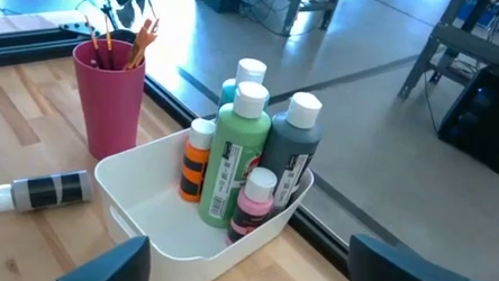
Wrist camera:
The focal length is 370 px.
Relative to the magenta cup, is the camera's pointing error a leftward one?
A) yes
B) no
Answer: B
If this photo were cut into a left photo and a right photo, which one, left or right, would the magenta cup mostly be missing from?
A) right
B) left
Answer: A
